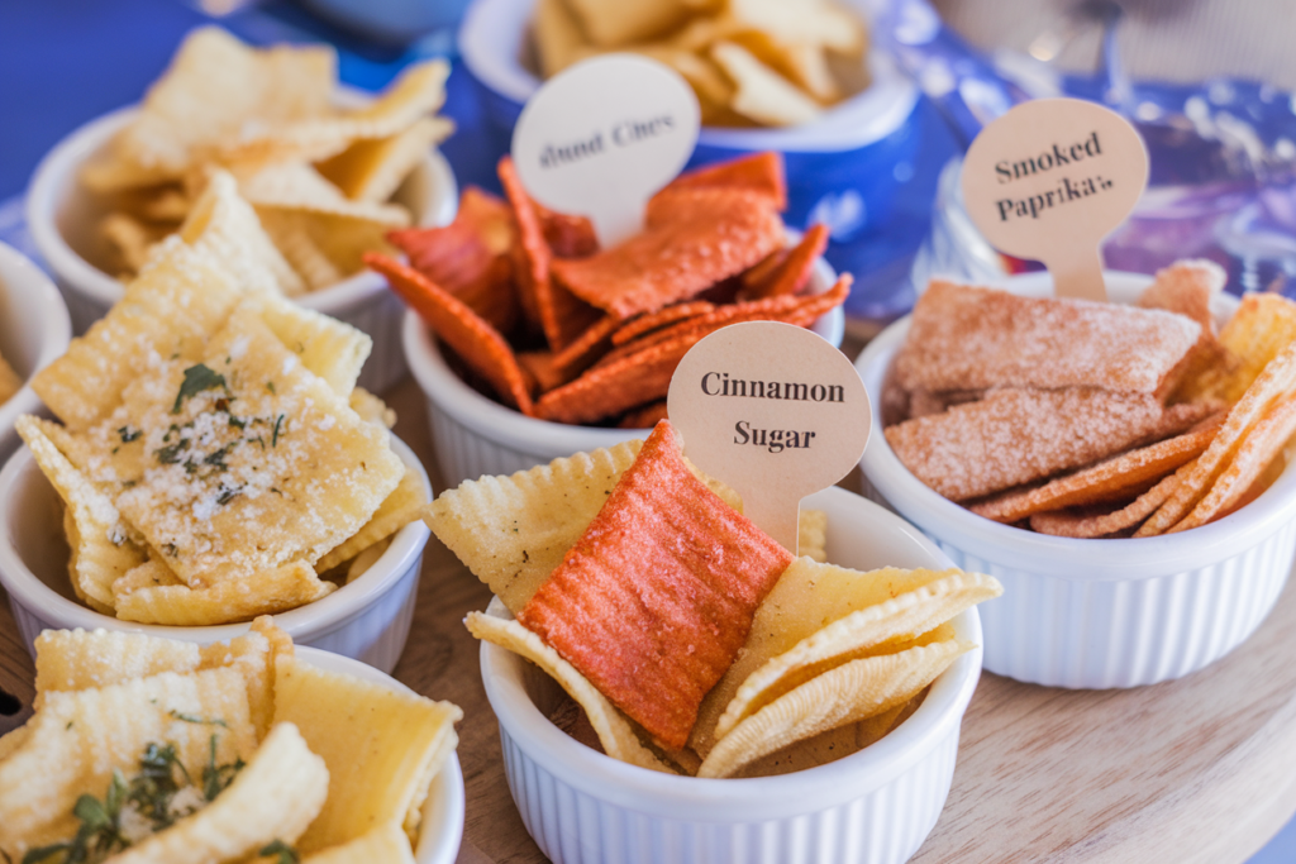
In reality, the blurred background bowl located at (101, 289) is 85 mm wide.
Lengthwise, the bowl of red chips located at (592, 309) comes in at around 88 mm.
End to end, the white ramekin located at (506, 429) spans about 84 mm.
